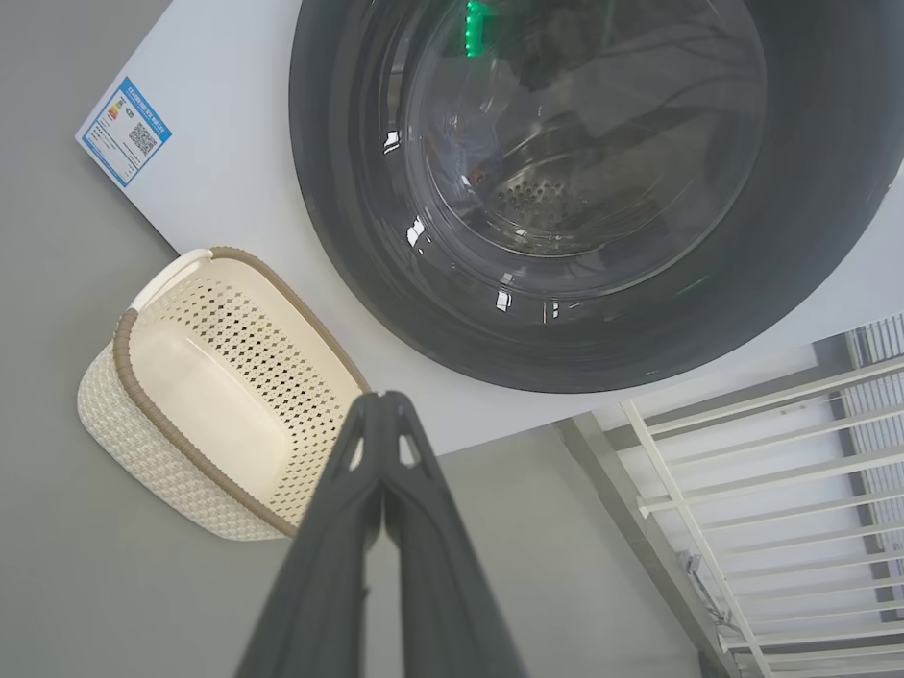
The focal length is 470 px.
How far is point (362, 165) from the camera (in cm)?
42.9
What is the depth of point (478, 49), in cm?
39.9
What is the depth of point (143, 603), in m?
0.41
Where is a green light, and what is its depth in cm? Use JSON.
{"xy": [477, 12], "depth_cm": 37.8}
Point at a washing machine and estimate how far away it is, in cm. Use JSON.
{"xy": [584, 189], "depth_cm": 43.2}
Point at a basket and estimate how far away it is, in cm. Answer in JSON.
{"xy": [222, 386], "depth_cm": 57.5}
